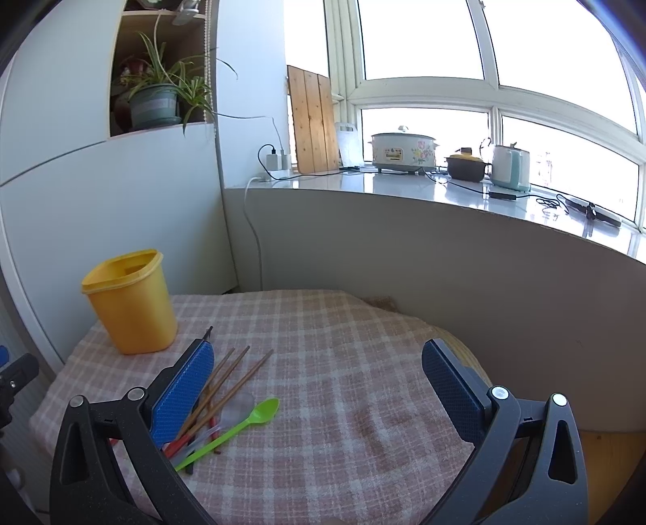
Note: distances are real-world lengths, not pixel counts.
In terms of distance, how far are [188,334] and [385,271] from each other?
1.219 feet

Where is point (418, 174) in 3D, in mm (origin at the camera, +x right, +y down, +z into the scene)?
(369, -347, 829)

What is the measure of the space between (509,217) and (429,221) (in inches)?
5.26

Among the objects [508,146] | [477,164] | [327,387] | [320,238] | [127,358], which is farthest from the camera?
[477,164]

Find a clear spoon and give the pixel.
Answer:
(238, 404)

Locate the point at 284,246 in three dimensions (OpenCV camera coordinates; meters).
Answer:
(-0.083, -0.050, 0.584)

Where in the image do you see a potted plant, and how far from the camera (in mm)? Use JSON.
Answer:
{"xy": [156, 101], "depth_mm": 412}

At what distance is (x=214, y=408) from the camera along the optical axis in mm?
239

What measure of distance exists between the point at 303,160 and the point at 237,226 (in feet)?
1.252

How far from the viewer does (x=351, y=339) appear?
350 mm

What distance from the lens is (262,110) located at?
667 mm

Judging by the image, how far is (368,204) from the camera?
0.423m

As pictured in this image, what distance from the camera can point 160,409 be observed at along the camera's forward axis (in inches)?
2.37

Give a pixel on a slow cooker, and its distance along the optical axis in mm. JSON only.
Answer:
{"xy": [404, 153], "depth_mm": 766}

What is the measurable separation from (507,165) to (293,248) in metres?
0.745

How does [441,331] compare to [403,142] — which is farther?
[403,142]

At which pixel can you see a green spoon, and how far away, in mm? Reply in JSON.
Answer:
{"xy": [262, 412], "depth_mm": 241}

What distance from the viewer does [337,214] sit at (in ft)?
1.535

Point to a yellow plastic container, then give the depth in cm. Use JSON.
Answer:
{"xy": [130, 302], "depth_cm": 27.3}

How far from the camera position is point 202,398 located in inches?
10.06

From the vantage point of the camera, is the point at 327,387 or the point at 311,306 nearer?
the point at 327,387

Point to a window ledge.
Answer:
(444, 194)

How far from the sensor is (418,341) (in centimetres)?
32.6
